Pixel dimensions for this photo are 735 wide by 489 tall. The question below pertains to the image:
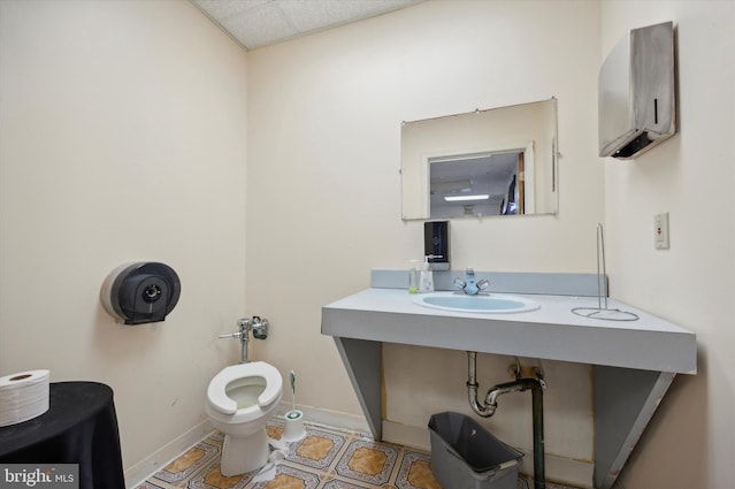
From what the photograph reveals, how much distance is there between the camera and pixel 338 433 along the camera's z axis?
180 centimetres

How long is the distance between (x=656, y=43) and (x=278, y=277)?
2.00 metres

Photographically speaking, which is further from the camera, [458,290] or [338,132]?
[338,132]

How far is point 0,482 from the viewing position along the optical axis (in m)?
0.76

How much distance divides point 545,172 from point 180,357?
83.4 inches

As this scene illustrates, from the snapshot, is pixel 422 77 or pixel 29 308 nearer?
pixel 29 308

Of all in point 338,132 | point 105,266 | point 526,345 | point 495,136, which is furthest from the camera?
point 338,132

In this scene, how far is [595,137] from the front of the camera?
1451 mm

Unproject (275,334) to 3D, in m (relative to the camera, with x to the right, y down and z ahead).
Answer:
(-0.61, 0.59, 2.03)

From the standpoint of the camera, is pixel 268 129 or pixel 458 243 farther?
pixel 268 129

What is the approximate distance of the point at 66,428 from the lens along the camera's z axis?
2.71 ft

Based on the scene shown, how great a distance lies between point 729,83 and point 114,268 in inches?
84.1

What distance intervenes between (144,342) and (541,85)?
232cm

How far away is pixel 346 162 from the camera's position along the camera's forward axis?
1.87 meters

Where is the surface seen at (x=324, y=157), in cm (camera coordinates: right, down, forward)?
(-26, -55, 192)

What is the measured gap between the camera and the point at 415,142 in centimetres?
174

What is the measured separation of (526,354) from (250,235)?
1.77m

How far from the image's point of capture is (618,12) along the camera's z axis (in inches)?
50.7

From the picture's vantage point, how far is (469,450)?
1486mm

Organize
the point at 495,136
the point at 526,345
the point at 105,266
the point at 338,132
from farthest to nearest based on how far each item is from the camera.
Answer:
the point at 338,132, the point at 495,136, the point at 105,266, the point at 526,345

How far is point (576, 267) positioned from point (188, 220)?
2.03 m

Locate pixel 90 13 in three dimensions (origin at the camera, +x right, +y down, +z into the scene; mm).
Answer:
(-1166, -973, 1296)

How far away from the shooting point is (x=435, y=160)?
1.71 meters
